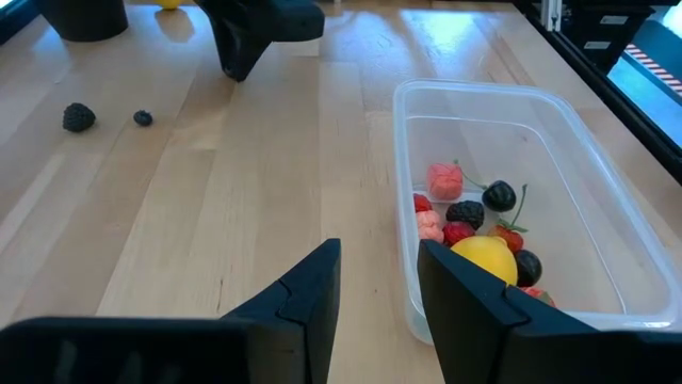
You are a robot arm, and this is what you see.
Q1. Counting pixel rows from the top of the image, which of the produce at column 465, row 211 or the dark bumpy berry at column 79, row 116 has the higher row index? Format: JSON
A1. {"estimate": "the produce"}

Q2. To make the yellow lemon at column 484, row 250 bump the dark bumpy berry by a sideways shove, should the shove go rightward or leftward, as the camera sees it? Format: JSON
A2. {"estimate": "leftward"}

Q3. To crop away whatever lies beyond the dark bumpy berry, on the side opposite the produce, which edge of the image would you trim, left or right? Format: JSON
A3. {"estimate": "left"}

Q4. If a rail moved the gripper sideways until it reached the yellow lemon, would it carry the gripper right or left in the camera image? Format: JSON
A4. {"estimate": "right"}

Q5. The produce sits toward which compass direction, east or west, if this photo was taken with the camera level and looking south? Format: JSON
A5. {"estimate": "west"}

